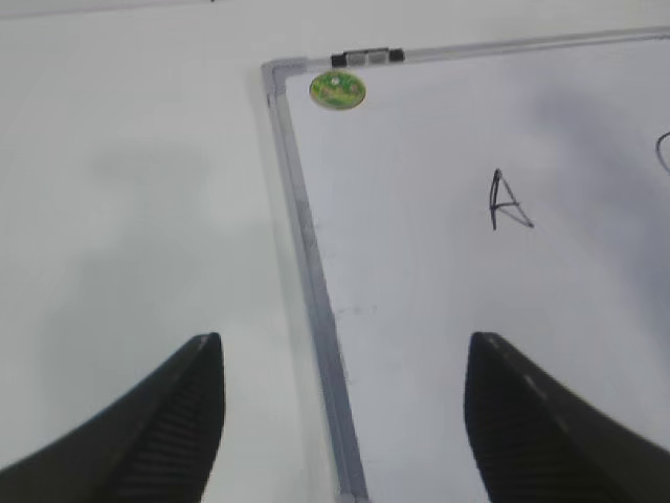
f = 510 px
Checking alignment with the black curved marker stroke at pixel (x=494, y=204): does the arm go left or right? right
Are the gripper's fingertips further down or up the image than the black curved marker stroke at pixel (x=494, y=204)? down
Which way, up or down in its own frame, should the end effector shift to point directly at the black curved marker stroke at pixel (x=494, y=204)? down
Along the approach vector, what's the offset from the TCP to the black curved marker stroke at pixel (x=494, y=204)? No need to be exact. about 325 mm
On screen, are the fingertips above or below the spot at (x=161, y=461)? above
